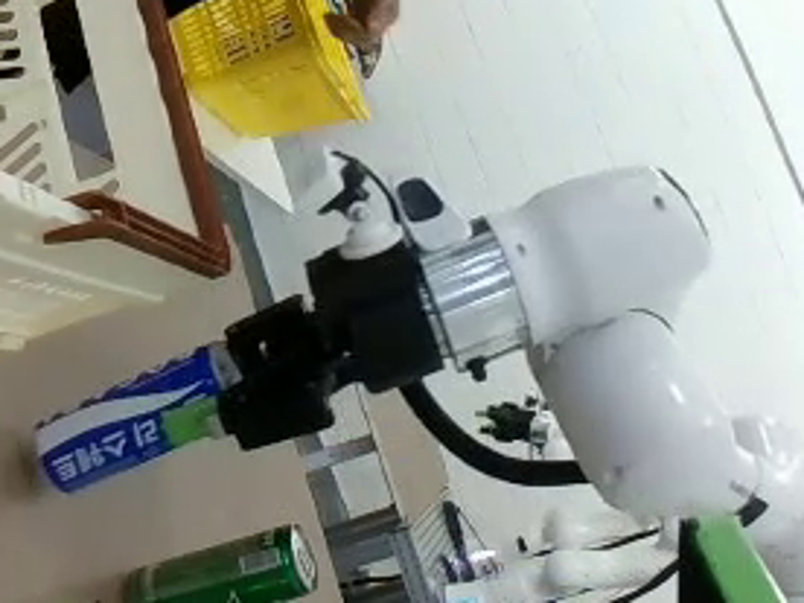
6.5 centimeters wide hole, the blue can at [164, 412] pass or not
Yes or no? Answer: Yes.
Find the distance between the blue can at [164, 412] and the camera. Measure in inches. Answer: 24.1 inches.
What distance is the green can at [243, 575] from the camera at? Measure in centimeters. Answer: 68.9 centimeters.
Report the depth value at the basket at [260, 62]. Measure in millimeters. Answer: 1559 millimeters.
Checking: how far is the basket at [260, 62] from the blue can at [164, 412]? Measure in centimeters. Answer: 103.1 centimeters.
